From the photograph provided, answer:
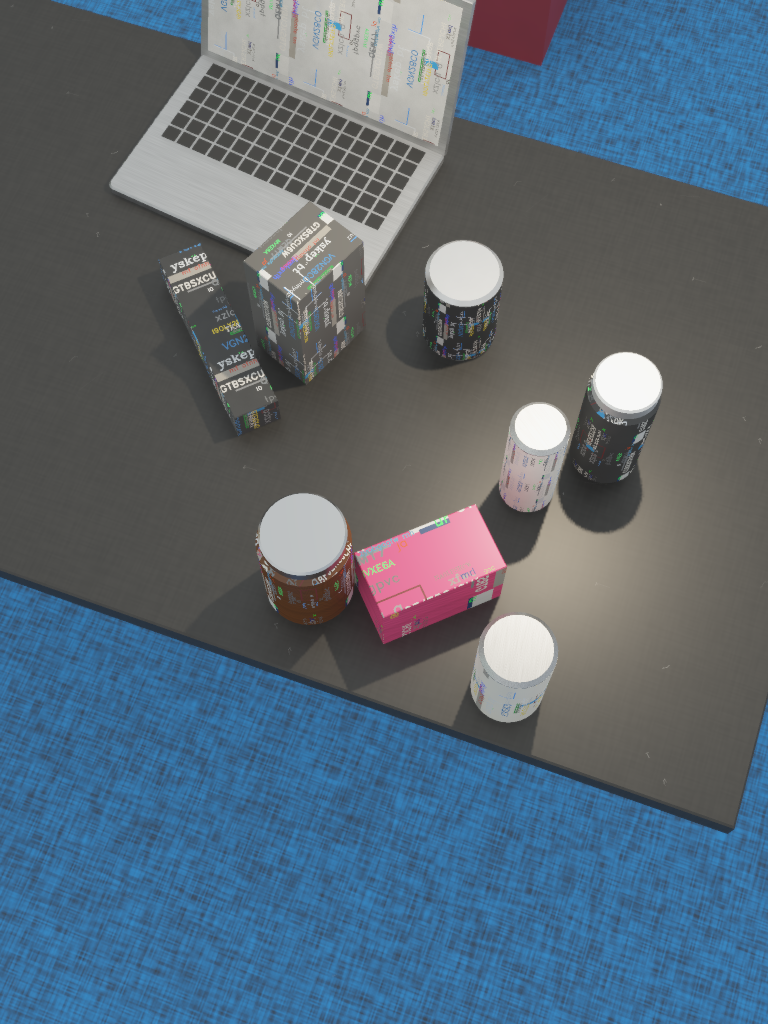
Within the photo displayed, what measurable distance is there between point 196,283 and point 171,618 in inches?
13.44

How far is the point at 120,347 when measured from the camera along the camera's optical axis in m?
1.360

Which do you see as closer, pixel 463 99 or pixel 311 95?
pixel 311 95

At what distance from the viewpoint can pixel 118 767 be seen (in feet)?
6.713

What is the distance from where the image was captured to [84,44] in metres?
1.512

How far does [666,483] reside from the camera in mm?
1300

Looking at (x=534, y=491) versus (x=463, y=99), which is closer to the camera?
(x=534, y=491)

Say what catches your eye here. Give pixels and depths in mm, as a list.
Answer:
- jar (615, 417): 1179 mm

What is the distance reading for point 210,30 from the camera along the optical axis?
4.793ft

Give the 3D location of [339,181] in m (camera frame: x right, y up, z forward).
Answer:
(-0.047, 0.350, 1.424)

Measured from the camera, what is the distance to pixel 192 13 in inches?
103.25

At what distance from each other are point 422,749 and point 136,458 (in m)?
0.904

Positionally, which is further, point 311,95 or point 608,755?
point 311,95

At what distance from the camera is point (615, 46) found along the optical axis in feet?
8.494

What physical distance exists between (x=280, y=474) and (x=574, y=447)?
0.932 feet

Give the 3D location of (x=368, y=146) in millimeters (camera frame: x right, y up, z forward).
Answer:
(-17, 392, 1441)

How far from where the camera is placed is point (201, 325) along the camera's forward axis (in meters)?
1.325

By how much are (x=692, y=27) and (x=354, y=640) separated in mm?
1840
